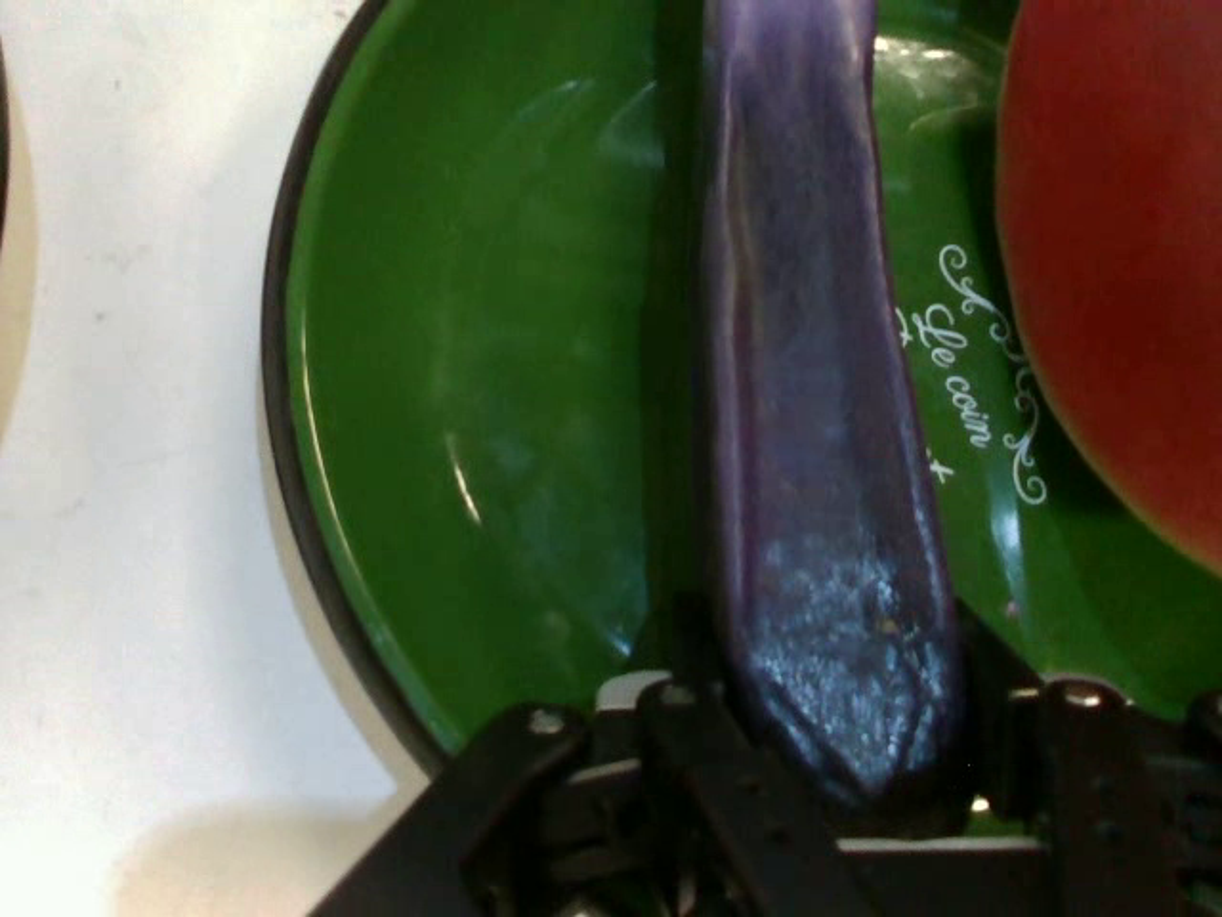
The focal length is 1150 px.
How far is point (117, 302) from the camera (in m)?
0.216
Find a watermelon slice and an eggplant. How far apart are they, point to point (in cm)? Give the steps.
Watermelon slice: at (1125, 266), depth ~ 18.9 cm
Eggplant: at (820, 442), depth ~ 16.8 cm
Difference in the image plane ~ 6.0 cm
Depth difference = 18.9 - 16.8 = 2.1 cm
Straight-line distance = sqrt(difference in the image plane**2 + depth difference**2) = sqrt(6.0**2 + 2.1**2) = 6.4 cm
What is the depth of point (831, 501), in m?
0.165
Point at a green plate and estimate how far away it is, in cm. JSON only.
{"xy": [499, 421], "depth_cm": 21.5}
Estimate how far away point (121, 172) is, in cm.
22.3
